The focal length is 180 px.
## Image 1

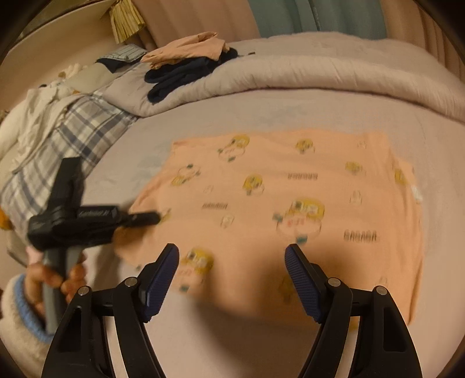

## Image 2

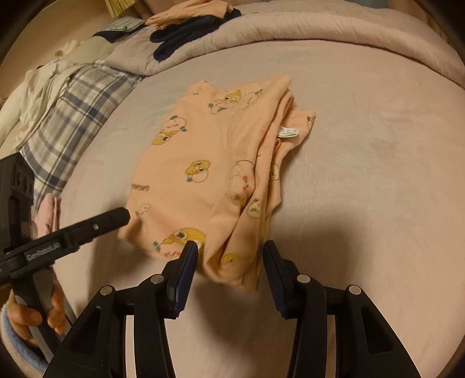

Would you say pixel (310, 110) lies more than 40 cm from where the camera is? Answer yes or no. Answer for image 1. No.
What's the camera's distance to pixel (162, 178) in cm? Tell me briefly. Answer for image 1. About 25.6 cm from the camera.
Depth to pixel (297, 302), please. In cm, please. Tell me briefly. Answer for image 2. Approximately 6.5 cm.
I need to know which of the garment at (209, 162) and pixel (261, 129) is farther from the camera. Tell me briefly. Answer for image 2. Looks like the garment at (209, 162).
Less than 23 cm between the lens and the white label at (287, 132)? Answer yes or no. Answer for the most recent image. Yes.
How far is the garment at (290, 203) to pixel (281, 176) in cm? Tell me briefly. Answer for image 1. Approximately 3.4 cm.
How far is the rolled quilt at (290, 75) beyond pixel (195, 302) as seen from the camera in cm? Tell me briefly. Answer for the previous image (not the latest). About 16.3 cm further away.
